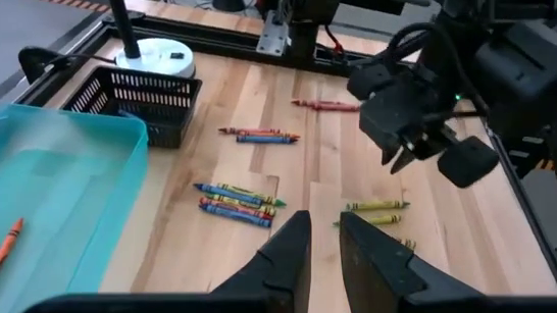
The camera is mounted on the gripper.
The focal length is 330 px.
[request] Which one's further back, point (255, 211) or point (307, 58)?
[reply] For point (255, 211) versus point (307, 58), the deeper object is point (307, 58).
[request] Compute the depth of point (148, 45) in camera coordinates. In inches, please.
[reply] From the lens, point (148, 45) is about 23.3 in away.
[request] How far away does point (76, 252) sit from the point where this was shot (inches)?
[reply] Point (76, 252) is at a depth of 14.0 in.
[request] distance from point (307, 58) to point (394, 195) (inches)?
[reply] The 3D distance between point (307, 58) and point (394, 195) comes to 12.7 in.
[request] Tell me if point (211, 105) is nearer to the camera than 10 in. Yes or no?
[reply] no
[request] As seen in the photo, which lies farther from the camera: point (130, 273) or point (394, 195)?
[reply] Comparing point (394, 195) and point (130, 273), the more distant object is point (394, 195).
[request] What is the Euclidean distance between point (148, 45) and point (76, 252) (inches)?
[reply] In the real scene, point (148, 45) and point (76, 252) are separated by 14.8 in, point to point.
